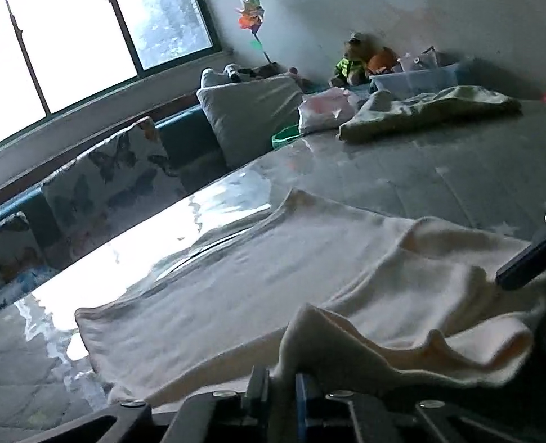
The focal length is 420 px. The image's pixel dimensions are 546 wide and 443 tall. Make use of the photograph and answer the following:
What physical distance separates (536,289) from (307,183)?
0.37 meters

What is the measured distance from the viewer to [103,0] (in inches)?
98.95

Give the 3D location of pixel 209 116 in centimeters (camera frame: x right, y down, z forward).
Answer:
(-32.8, -55.4, 212.3)

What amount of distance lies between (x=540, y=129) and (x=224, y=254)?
45.2cm

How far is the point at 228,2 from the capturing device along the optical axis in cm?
272.4

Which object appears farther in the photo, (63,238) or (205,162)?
(205,162)

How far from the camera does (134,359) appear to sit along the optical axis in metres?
0.31

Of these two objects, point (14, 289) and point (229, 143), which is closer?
point (14, 289)

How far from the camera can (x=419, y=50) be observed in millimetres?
1859

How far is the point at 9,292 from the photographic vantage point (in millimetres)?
1431

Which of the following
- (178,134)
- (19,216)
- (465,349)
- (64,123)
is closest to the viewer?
(465,349)

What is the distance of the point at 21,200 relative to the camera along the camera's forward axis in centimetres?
167.3

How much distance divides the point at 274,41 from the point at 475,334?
8.916 feet

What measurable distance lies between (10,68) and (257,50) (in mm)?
1690

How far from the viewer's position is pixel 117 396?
0.25m

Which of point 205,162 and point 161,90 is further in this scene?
point 161,90

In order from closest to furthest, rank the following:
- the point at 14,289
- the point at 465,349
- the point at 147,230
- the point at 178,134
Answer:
the point at 465,349, the point at 147,230, the point at 14,289, the point at 178,134

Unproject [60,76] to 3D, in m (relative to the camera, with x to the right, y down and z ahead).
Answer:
(-1.422, -1.021, 2.450)

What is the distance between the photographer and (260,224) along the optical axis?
465mm

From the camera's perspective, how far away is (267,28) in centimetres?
257.9

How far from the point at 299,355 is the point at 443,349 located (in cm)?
6.6

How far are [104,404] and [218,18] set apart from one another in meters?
3.13

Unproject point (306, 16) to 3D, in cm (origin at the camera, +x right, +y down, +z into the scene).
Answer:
(19.1, -123.7, 229.0)
